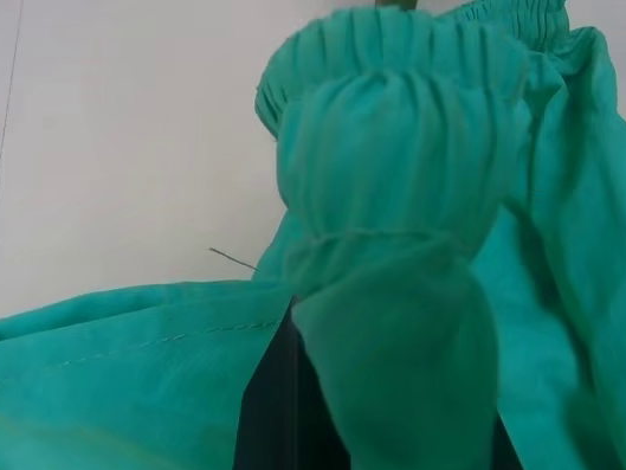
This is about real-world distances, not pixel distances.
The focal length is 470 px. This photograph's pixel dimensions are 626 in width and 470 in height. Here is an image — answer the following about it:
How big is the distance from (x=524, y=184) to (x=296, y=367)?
120 mm

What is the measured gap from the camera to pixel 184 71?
0.923 feet

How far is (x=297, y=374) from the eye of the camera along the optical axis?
0.067 metres

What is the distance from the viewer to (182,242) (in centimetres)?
22.4

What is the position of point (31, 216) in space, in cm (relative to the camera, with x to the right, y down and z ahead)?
(-16.2, -1.1, 26.5)

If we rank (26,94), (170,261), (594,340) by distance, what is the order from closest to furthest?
(594,340)
(170,261)
(26,94)

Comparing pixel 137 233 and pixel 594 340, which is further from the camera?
pixel 137 233

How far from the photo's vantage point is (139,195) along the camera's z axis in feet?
0.814

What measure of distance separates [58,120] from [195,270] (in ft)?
0.541

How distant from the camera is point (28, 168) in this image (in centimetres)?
28.3

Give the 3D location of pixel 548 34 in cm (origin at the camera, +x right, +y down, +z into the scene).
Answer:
(8.2, -7.0, 16.4)

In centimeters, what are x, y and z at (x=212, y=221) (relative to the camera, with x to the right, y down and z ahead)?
(-4.9, -0.6, 22.6)

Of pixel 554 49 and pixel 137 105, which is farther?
pixel 137 105

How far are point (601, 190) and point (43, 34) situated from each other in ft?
1.243

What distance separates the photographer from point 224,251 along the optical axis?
0.697 ft

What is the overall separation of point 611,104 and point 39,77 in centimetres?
34.1

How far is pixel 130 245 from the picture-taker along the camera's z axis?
0.234 m

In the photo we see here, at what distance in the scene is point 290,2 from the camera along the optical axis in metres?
0.281

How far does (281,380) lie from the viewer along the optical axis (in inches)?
2.69

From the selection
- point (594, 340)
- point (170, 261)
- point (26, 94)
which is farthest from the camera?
point (26, 94)

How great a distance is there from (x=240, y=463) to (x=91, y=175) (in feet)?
0.799

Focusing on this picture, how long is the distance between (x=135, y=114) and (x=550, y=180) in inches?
8.96
